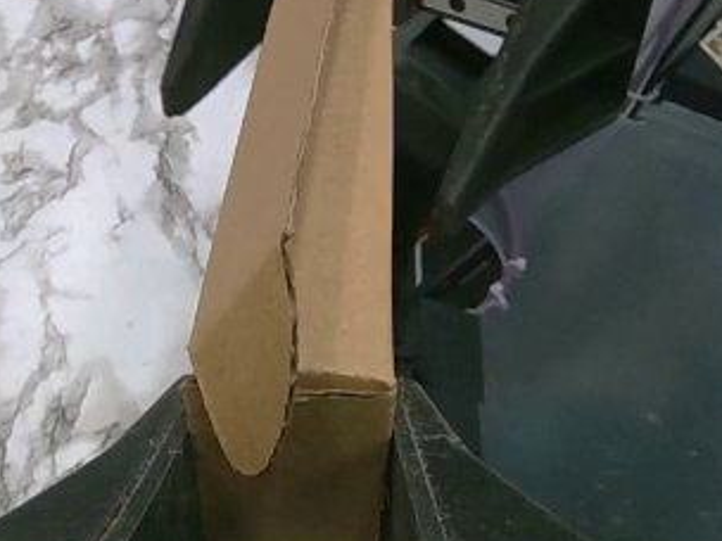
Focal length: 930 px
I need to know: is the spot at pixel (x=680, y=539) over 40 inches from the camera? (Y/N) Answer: N.
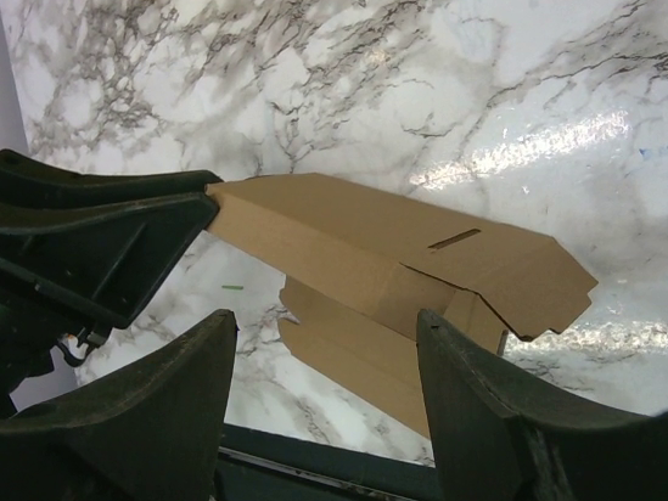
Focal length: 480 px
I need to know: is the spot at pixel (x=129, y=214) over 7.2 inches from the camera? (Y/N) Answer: Y.
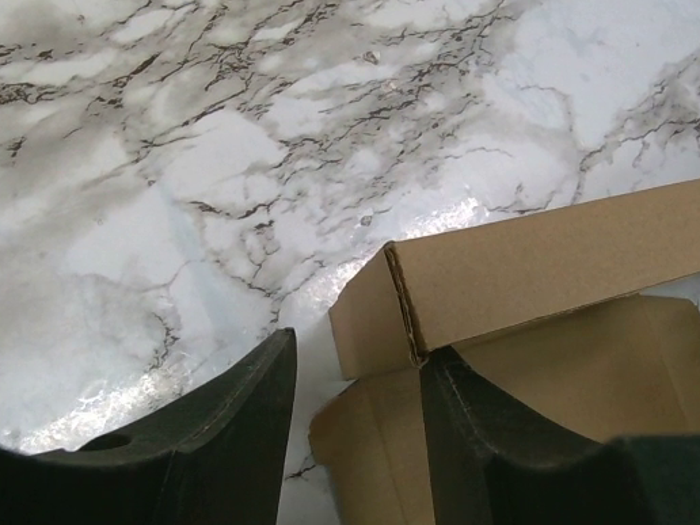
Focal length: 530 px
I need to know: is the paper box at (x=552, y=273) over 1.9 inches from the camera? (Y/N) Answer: Y.
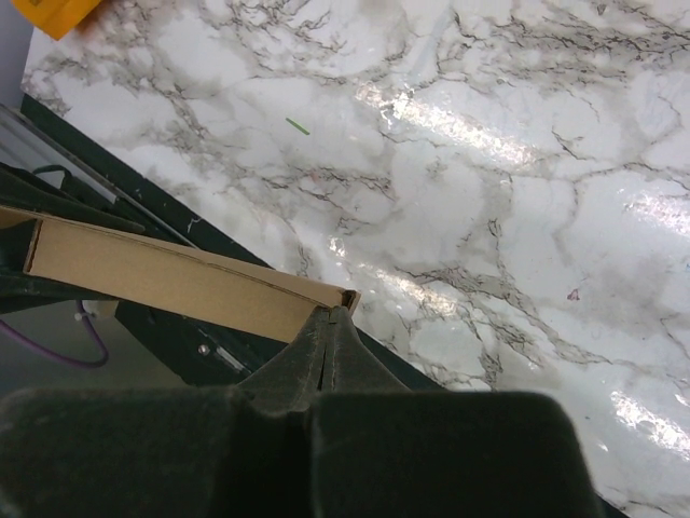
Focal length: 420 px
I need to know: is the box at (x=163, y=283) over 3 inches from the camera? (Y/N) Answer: Y.
